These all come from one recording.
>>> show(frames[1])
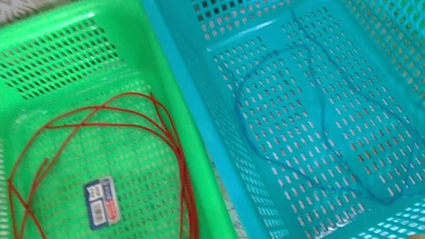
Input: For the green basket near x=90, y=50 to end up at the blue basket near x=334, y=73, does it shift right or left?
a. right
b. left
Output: a
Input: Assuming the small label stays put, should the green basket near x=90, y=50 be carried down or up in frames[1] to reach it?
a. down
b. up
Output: a
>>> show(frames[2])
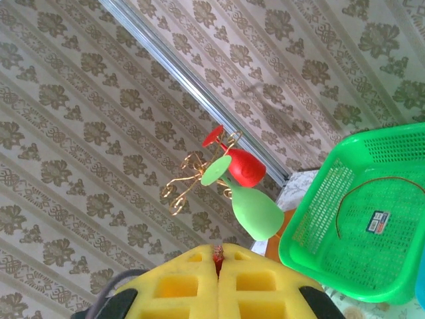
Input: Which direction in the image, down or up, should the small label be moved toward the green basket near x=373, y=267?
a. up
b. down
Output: b
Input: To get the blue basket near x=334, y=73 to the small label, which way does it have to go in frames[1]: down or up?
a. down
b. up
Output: a
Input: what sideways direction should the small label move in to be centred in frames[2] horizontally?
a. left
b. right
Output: a
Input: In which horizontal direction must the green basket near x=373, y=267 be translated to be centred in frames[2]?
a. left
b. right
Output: a
